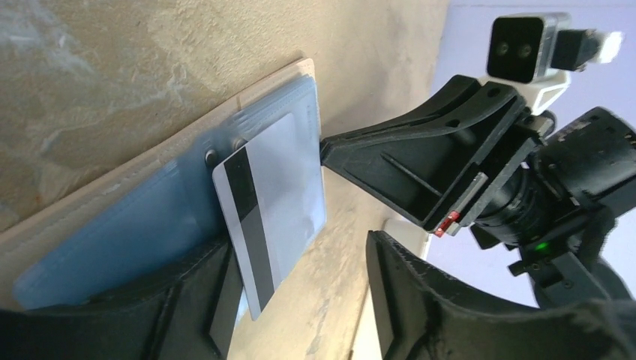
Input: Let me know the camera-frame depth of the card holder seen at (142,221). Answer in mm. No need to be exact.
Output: 104 mm.
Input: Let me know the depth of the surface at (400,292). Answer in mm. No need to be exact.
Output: 97 mm.
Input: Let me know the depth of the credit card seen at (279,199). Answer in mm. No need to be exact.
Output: 156 mm.
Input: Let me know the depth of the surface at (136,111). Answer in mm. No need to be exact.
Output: 97 mm.
